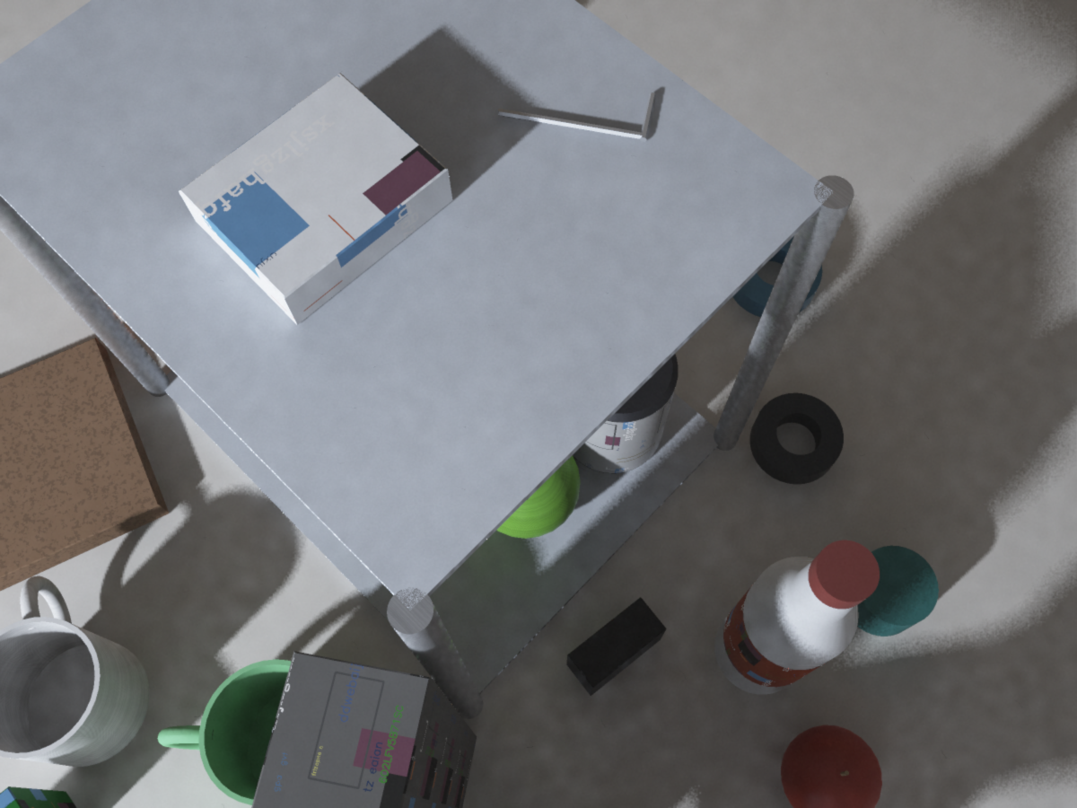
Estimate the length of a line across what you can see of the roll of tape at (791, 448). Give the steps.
Real size ≈ 6.8 cm
Opposite edges: (776, 479), (817, 398)
Apparent size = √((817 - 776)² + (479 - 398)²) = 91 px
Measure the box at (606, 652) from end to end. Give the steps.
Real size ≈ 6.4 cm
Opposite edges: (576, 677), (654, 615)
Apparent size = √((654 - 576)² + (677 - 615)²) = 100 px
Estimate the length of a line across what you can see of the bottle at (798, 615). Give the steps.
Real size ≈ 5.9 cm
Opposite edges: (768, 566), (827, 661)
Apparent size = √((827 - 768)² + (661 - 566)²) = 112 px
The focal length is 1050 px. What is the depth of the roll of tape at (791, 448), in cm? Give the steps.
Depth = focal length · real size / apparent size = 1050 · 6.8 / 91 = 78.5 cm
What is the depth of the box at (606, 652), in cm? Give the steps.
Depth = focal length · real size / apparent size = 1050 · 6.4 / 100 = 67.2 cm
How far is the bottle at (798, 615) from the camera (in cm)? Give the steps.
Depth = focal length · real size / apparent size = 1050 · 5.9 / 112 = 55.3 cm
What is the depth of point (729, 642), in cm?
65.8
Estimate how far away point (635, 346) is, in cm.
44.6
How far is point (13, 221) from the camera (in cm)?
56.6
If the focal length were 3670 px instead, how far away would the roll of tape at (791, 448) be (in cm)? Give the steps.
Depth = focal length · real size / apparent size = 3670 · 6.8 / 91 = 274.2 cm
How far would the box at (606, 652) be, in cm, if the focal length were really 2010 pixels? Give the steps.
Depth = focal length · real size / apparent size = 2010 · 6.4 / 100 = 128.6 cm
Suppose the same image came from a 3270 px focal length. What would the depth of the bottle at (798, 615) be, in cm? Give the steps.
Depth = focal length · real size / apparent size = 3270 · 5.9 / 112 = 172.3 cm
